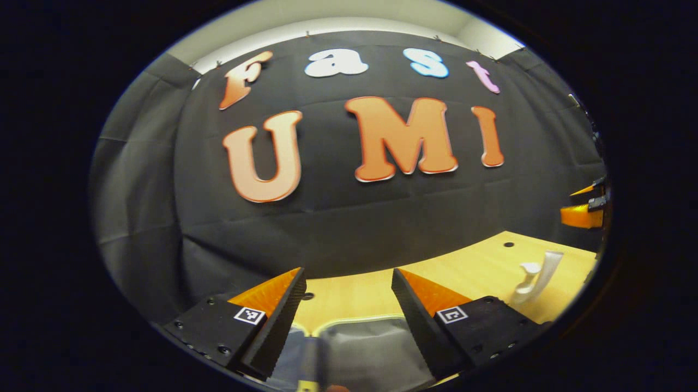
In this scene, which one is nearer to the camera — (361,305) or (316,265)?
(361,305)

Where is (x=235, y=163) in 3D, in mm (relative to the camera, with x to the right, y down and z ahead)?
(-437, -158, 565)

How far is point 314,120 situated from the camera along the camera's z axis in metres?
0.530

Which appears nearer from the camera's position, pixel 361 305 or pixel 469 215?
pixel 361 305

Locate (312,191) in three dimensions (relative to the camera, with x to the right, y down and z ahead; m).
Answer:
(-0.119, -0.026, 0.579)

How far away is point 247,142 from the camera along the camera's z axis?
0.550 meters

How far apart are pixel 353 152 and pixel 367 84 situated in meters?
0.303

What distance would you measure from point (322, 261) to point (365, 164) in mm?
438

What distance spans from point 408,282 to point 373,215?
19.21 inches

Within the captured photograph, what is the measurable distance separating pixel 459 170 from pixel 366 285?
0.600 metres

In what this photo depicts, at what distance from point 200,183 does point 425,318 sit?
0.897 meters

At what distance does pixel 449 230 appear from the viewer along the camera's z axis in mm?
616

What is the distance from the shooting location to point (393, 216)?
602 millimetres

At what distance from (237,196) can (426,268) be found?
82.2 cm

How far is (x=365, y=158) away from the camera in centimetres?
55.1

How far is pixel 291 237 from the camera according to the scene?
0.614 metres

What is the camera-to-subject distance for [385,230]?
0.610 metres

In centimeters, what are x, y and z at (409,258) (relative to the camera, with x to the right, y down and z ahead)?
(25.2, 27.9, 64.3)

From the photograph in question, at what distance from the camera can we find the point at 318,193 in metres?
0.579

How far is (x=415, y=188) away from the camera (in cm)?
58.0
